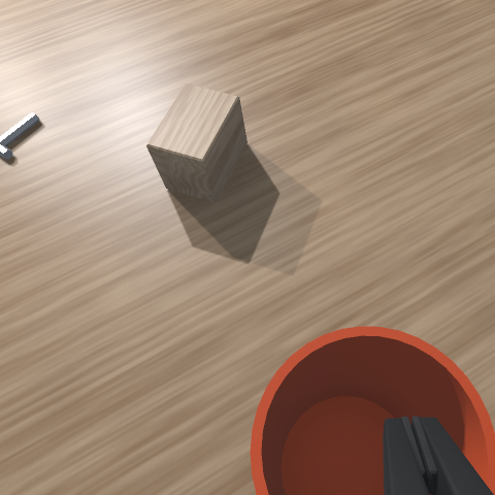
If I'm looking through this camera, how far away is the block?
0.252 m
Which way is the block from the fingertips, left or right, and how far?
Left 0.079 m
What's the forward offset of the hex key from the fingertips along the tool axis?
0.218 m
